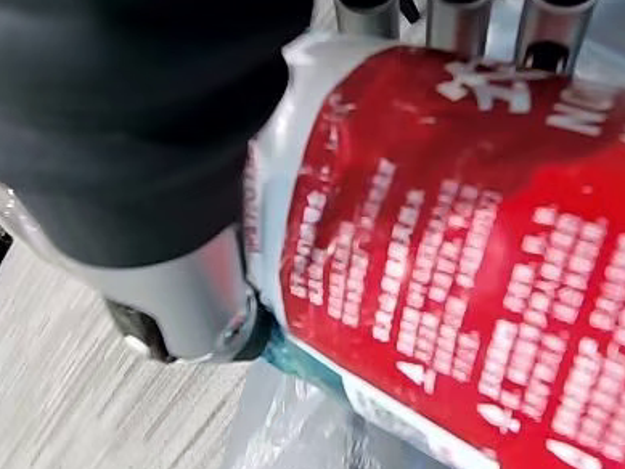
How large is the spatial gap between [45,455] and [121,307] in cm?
131.0

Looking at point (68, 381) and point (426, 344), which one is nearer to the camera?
point (426, 344)

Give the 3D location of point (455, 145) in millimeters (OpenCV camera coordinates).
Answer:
(25, -15, 83)

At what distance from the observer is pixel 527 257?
0.073m

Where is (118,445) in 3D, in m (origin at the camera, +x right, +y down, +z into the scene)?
(-0.341, 0.374, 0.950)

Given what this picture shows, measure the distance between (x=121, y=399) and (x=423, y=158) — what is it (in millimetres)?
1042

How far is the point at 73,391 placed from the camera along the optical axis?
119.3 cm

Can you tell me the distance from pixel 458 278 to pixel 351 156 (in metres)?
0.030

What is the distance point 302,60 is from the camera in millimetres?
108

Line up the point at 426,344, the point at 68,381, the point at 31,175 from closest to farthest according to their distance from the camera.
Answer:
the point at 31,175
the point at 426,344
the point at 68,381

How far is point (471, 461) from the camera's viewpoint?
0.294ft

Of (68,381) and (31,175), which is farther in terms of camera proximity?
(68,381)

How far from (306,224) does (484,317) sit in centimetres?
3.8

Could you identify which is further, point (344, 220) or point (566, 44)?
point (566, 44)

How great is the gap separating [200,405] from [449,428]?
0.774 m

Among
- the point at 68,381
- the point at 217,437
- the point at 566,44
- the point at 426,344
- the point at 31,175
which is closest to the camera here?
the point at 31,175

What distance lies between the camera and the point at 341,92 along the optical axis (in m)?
0.102

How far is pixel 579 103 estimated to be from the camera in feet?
0.289

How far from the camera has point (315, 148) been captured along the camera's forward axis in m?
0.099

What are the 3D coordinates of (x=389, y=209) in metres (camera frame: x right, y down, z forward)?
(0.014, -0.004, 0.085)

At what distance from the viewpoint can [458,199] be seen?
7.9 centimetres

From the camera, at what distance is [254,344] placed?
0.118m

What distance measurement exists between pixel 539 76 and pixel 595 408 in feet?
0.208
